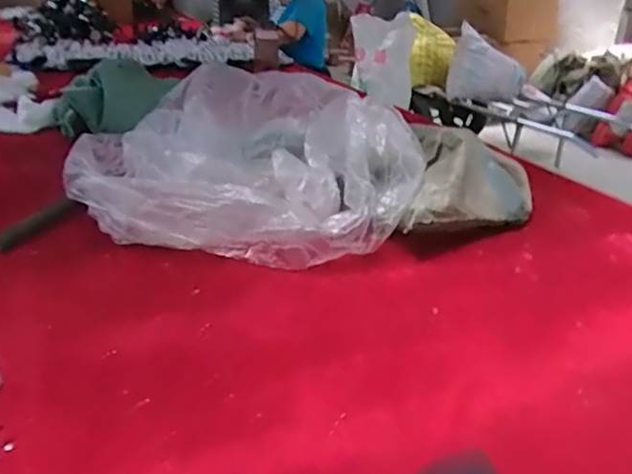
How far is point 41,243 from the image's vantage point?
1048mm

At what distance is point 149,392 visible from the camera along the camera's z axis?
0.709m

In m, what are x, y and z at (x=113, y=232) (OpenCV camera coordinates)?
(-0.350, -0.007, 1.070)

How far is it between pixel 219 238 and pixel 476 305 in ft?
1.331

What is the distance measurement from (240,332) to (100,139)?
1.993 ft

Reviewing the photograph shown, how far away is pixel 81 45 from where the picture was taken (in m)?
2.346

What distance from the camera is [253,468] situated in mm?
614

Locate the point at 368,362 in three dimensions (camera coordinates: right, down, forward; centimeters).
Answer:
(6.5, 15.4, 77.0)

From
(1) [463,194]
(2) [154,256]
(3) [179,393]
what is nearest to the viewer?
(3) [179,393]

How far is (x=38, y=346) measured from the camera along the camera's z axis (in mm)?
764

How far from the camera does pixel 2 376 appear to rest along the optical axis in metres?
0.700

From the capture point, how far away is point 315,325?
85.1 centimetres

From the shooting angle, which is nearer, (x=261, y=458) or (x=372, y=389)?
(x=261, y=458)

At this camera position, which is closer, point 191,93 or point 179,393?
point 179,393

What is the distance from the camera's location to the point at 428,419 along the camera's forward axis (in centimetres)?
69.6

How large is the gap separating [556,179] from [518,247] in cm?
46.2

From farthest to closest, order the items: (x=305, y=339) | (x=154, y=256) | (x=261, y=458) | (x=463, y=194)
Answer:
(x=463, y=194)
(x=154, y=256)
(x=305, y=339)
(x=261, y=458)

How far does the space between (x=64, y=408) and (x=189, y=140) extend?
0.664m

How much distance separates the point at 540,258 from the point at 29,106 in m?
1.264

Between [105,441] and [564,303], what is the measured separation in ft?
2.206

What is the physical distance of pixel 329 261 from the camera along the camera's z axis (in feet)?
3.353

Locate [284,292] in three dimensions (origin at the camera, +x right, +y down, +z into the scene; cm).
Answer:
(-4.8, 8.4, 93.6)

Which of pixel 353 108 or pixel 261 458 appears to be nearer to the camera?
pixel 261 458
